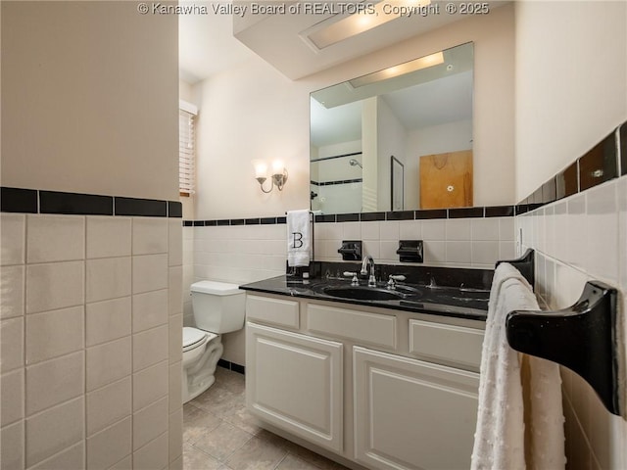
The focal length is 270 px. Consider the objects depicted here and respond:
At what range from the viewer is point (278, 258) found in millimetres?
1993

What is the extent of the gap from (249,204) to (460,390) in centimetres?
180

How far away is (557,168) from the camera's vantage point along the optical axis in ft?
1.84

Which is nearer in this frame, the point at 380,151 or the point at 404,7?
the point at 404,7

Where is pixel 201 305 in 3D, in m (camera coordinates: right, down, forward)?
(-0.88, 0.55, 2.09)

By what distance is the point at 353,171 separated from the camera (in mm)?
1798

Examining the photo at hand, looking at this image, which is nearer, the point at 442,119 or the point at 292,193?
the point at 442,119

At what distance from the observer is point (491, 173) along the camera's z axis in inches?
55.2

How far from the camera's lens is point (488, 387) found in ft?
1.23

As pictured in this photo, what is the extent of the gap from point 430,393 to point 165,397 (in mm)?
971

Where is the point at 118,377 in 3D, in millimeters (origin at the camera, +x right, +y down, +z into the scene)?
(-574, 419, 779)

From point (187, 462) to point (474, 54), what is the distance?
2600 mm

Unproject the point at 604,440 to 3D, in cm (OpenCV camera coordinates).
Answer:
(32, 23, 29)

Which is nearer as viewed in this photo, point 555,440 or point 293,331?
point 555,440

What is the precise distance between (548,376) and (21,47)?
3.89 feet

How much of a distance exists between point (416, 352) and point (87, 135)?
4.33 feet

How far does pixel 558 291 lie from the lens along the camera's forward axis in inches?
19.4

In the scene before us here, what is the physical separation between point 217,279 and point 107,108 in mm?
1717

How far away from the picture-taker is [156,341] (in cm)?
87

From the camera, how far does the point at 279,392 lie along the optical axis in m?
1.39

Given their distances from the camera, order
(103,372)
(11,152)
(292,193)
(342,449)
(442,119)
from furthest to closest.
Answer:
(292,193)
(442,119)
(342,449)
(103,372)
(11,152)

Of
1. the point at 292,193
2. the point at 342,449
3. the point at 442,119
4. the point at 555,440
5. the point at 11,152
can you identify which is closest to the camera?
the point at 555,440

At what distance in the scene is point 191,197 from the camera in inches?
97.8
